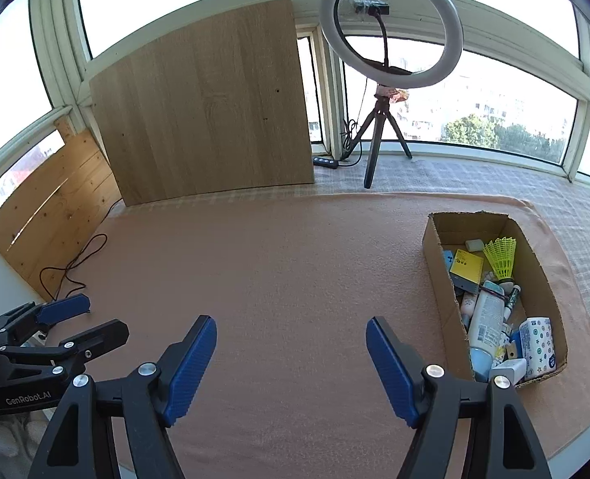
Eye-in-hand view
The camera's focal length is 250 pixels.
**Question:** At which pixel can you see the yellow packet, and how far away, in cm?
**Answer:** column 467, row 263, 31.4 cm

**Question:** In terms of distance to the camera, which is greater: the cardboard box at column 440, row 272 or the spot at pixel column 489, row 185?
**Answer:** The spot at pixel column 489, row 185 is the farther one.

